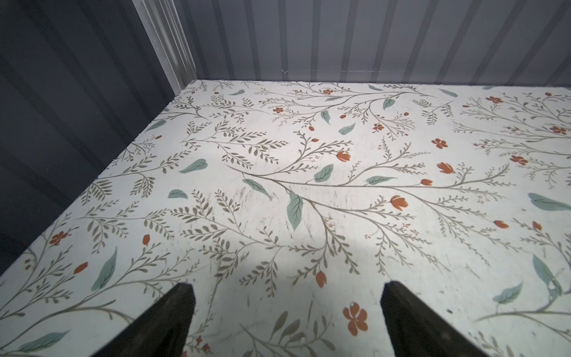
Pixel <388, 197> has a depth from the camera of 7.6 in.
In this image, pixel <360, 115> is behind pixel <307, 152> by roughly 1.6 in.
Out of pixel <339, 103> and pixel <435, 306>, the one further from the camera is pixel <339, 103>.
